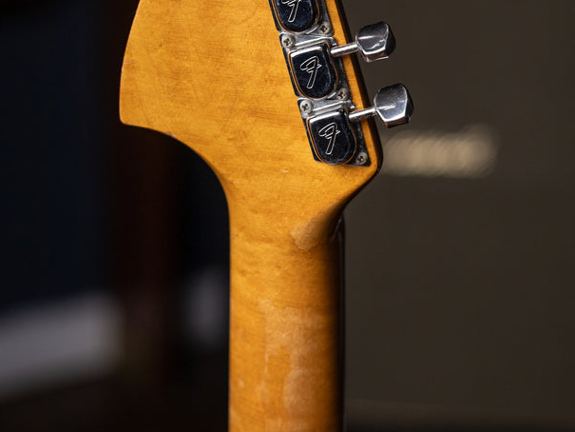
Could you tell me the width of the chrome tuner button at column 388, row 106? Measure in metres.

Approx. 0.015 m.

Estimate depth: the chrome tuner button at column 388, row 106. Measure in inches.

Approx. 22.6 in.

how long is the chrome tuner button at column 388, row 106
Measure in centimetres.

Approx. 2.4 cm.

